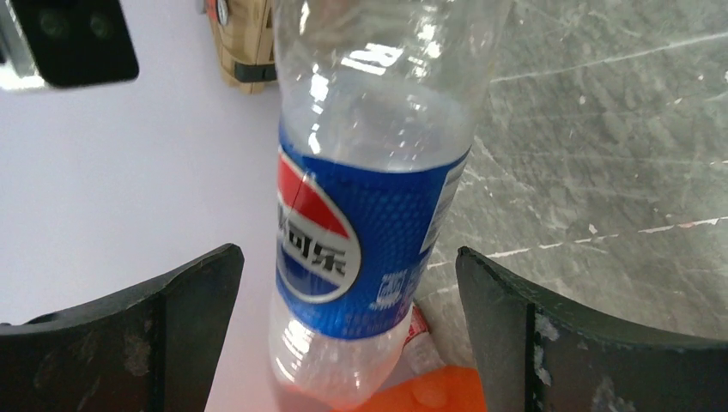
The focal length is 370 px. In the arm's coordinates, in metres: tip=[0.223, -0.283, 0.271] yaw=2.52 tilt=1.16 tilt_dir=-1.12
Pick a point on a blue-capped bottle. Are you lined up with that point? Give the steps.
Blue-capped bottle: pixel (383, 87)
Spot straight below the gripper: (692, 167)
Error right in the picture ≈ 0.038 m, after correcting for the viewing angle (in raw pixels, the point is left of the landing spot)
Error up in the picture ≈ 0.068 m
Picture right, in the arm's axes = (cos(yaw), sin(yaw)) = (cos(2.52), sin(2.52)) = (-0.813, 0.582)
Picture up, in the arm's axes = (-sin(yaw), cos(yaw)) = (-0.582, -0.813)
Move = error right × picture right + error up × picture up = 0.038 × (-0.813, 0.582) + 0.068 × (-0.582, -0.813) = (-0.070, -0.033) m
Target = tip + move = (0.223, -0.283) + (-0.070, -0.033) = (0.153, -0.316) m
Length of the move = √((-0.070)² + (-0.033)²) = 0.077 m
Lined up (within 0.02 m)? 0.077 ≥ 0.02, so no
